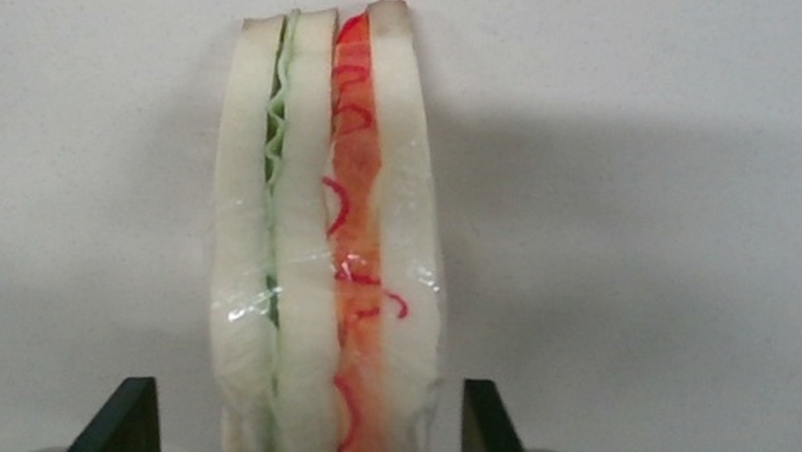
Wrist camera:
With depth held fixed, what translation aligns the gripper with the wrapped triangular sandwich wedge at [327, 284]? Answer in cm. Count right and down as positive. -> [+0, -4]
